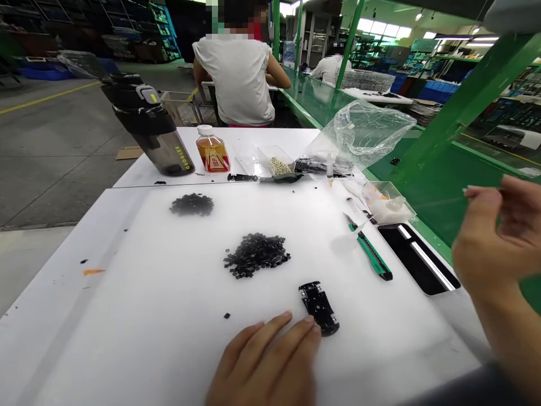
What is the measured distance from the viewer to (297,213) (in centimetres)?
33.5

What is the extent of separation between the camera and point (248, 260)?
26.6cm

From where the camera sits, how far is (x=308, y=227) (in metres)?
0.310

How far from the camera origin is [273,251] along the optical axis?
27.5 centimetres

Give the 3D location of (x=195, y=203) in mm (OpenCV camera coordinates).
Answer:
(-137, 0, 363)

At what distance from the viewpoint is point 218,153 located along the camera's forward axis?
436 mm

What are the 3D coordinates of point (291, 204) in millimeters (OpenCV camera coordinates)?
(46, 5, 353)

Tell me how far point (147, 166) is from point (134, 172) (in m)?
0.037

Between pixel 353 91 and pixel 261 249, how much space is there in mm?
2084

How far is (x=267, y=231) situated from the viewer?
12.07 inches

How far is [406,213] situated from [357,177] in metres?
0.193

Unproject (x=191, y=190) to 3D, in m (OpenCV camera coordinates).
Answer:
(-0.156, -0.035, 0.393)

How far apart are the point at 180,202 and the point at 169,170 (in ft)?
0.521

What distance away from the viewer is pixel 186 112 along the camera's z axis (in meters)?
2.294

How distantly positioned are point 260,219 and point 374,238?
0.207m

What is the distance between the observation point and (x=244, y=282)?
0.246m

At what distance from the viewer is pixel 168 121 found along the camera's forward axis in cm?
37.9
